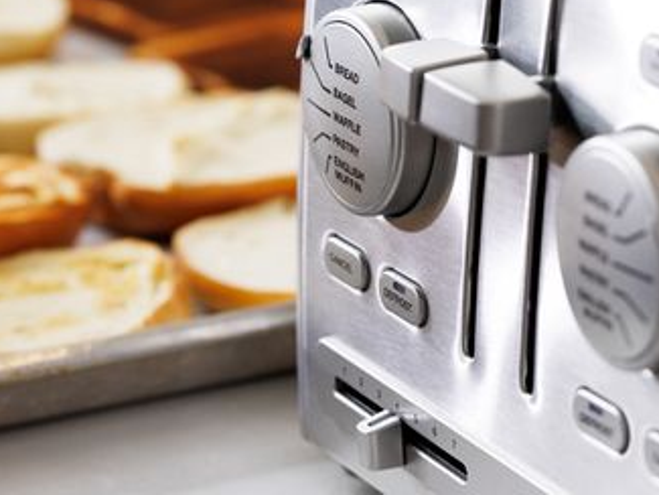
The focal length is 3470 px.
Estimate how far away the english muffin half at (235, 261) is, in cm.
103.6
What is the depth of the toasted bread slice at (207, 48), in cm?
123.9
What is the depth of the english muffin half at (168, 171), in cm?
110.9
